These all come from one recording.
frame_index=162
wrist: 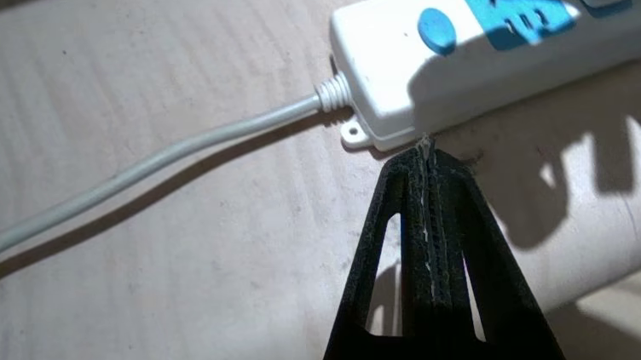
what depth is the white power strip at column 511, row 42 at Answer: 0.184 m
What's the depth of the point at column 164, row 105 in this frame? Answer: 0.235 m
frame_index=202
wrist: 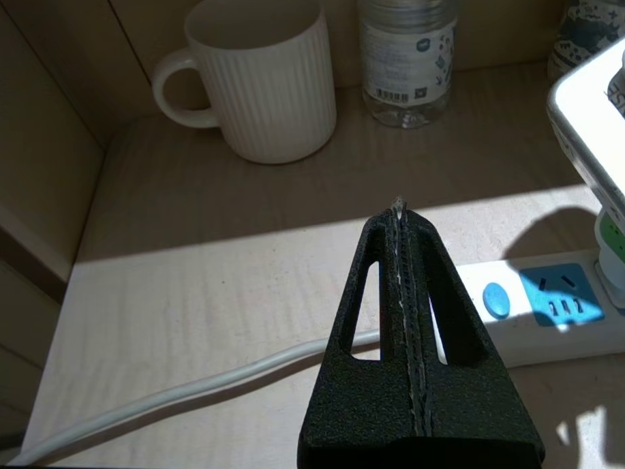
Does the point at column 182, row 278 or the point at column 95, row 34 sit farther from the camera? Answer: The point at column 95, row 34
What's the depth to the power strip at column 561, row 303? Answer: 0.200 m
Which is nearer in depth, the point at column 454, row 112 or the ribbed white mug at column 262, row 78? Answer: The ribbed white mug at column 262, row 78
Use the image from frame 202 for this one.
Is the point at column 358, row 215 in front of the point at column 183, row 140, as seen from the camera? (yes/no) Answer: Yes
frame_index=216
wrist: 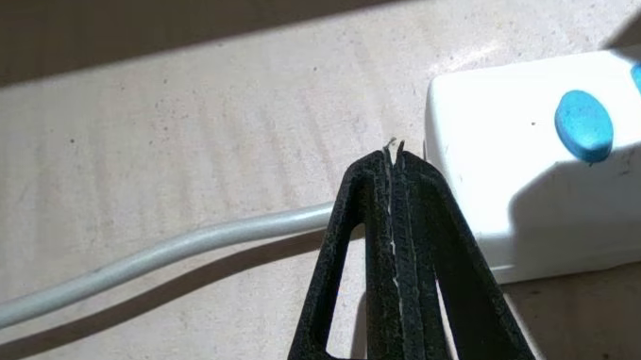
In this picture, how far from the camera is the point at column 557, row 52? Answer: 0.199 m
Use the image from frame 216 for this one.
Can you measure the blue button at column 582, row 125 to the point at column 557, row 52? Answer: 0.073 m
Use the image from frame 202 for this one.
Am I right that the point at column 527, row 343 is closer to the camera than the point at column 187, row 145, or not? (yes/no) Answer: Yes
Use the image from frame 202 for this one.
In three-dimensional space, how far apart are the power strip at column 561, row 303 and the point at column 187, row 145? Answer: 0.297 m
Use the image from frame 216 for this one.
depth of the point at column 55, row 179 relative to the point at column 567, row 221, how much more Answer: 0.073 m
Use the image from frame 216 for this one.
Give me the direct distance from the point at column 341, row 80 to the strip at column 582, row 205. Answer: 0.099 m
